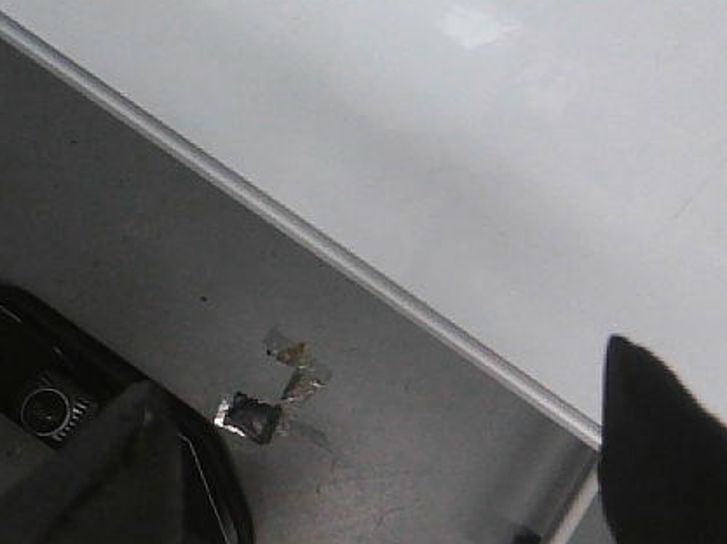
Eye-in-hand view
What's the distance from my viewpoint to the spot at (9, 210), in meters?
approximately 1.126 m
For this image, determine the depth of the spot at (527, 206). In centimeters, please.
approximately 38.2 cm
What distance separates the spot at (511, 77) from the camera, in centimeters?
approximately 34.1 cm
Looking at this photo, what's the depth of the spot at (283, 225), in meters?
approximately 0.469 m
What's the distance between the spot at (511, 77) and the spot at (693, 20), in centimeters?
approximately 7.4 cm
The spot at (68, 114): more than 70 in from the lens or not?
no
